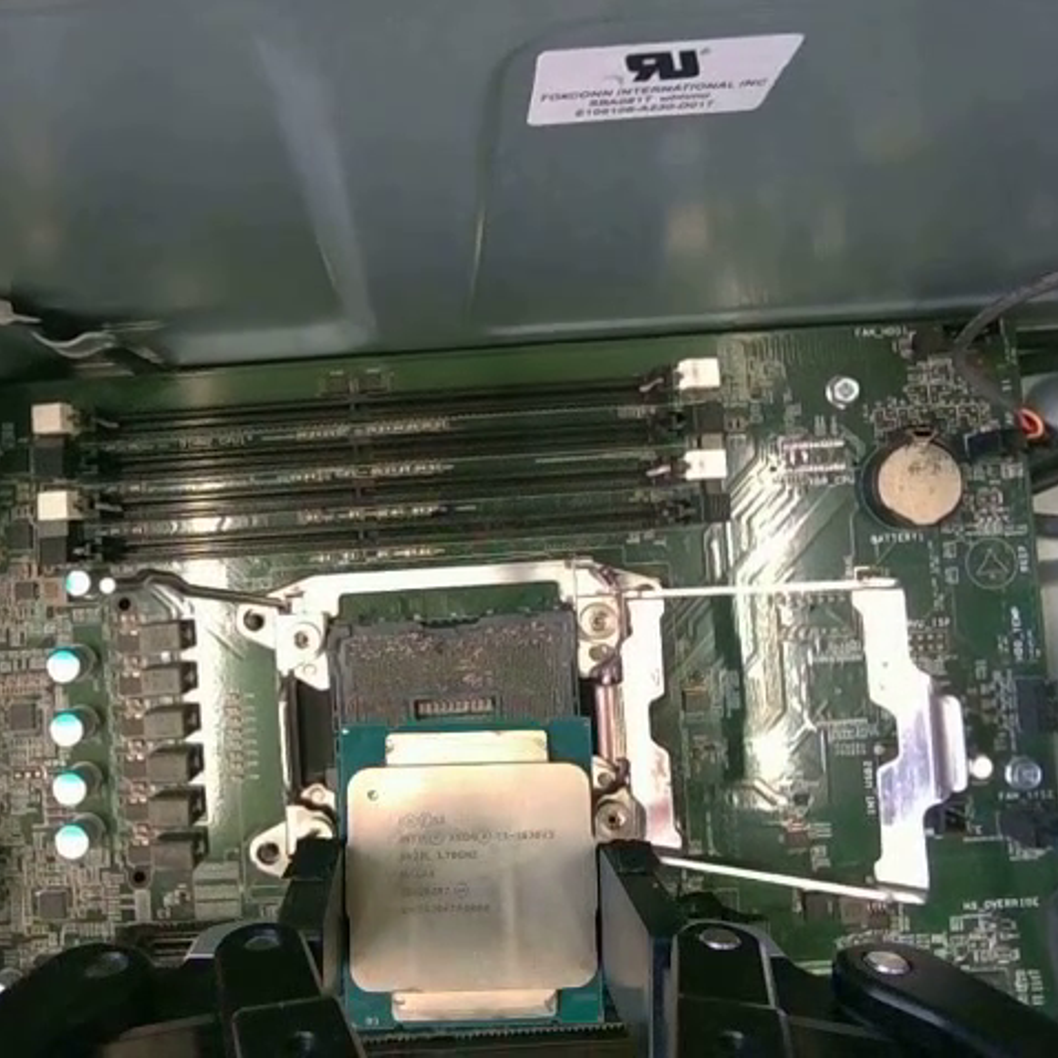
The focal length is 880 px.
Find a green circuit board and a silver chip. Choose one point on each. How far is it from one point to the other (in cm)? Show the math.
Green circuit board: at (260, 476), depth ≈ 21.4 cm
Silver chip: at (472, 875), depth ≈ 15.4 cm
Offset across the image ≈ 8.8 cm
Depth offset = 21.4 - 15.4 = 6.0 cm
Total distance = √(offset across the image² + depth offset²) = √(8.8² + 6.0²) = 10.7 cm
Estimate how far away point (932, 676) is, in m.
0.210
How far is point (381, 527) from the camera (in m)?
0.212
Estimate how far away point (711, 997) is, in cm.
9.4
